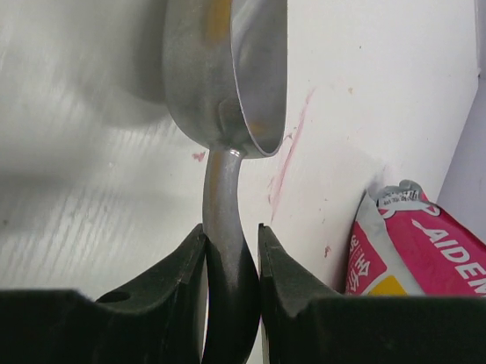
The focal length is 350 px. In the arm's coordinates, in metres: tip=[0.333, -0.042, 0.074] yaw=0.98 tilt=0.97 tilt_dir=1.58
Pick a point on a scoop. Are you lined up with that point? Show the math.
Scoop: pixel (225, 31)
Going straight down, the gripper lands at: (153, 199)
Offset right in the image ≈ -0.005 m (as if seen from straight overhead; perspective puts the point's pixel right of the landing spot)
Offset up in the image ≈ 0.080 m
Image right, in the arm's axes = (cos(yaw), sin(yaw)) = (cos(0.98), sin(0.98)) = (0.557, 0.830)
Image up, in the arm's axes = (-sin(yaw), cos(yaw)) = (-0.830, 0.557)
Move = offset right × image right + offset up × image up = -0.005 × (0.557, 0.830) + 0.080 × (-0.830, 0.557) = (-0.069, 0.040) m
Goal = tip + move = (0.333, -0.042) + (-0.069, 0.040) = (0.264, -0.002) m
Length of the move = √((-0.069)² + 0.040²) = 0.080 m
Lined up (within 0.02 m)? 0.080 ≥ 0.02, so no
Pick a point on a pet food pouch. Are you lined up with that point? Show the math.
Pet food pouch: pixel (410, 248)
Going straight down, the gripper lands at: (153, 199)
Offset right in the image ≈ 0.252 m
Offset up in the image ≈ -0.120 m
Image right, in the arm's axes = (cos(yaw), sin(yaw)) = (cos(0.98), sin(0.98)) = (0.557, 0.830)
Image up, in the arm's axes = (-sin(yaw), cos(yaw)) = (-0.830, 0.557)
Move = offset right × image right + offset up × image up = 0.252 × (0.557, 0.830) + (-0.120) × (-0.830, 0.557) = (0.240, 0.142) m
Goal = tip + move = (0.333, -0.042) + (0.240, 0.142) = (0.573, 0.100) m
Length of the move = √(0.240² + 0.142²) = 0.279 m
Lined up (within 0.02 m)? 0.279 ≥ 0.02, so no
